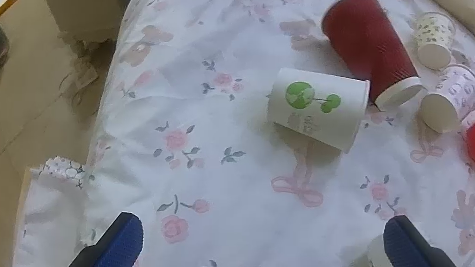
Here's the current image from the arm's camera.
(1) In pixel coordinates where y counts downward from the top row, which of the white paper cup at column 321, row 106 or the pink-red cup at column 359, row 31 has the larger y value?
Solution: the white paper cup
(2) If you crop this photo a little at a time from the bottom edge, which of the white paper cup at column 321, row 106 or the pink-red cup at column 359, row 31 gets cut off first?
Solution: the white paper cup
